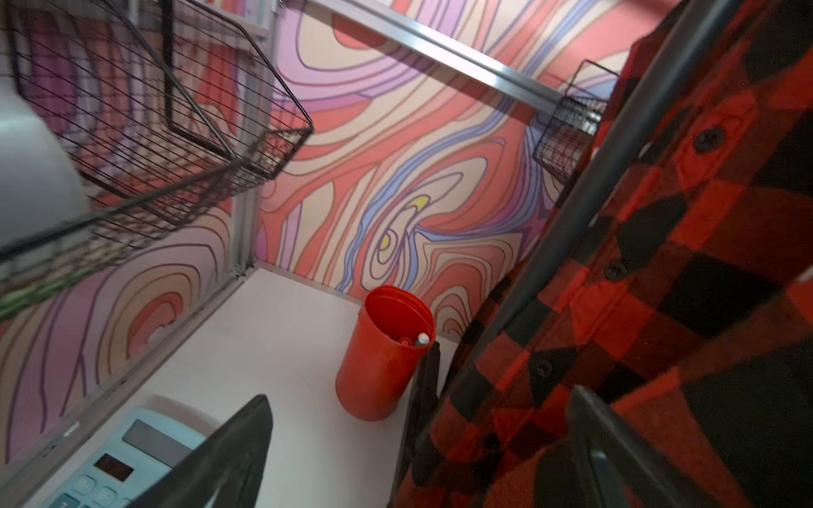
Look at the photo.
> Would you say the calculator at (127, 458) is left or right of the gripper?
Going by the photo, left.
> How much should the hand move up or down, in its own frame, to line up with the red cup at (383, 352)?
The TCP, moving up or down in the gripper frame to center on the red cup at (383, 352), needs to go 17.6 cm down.
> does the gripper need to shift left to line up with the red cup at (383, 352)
yes
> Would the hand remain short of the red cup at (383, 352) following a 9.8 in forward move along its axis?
no
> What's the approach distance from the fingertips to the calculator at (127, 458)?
Around 9.6 cm forward.
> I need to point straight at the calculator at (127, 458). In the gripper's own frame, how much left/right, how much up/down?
Move the gripper 26.8 cm left and 20.0 cm down.
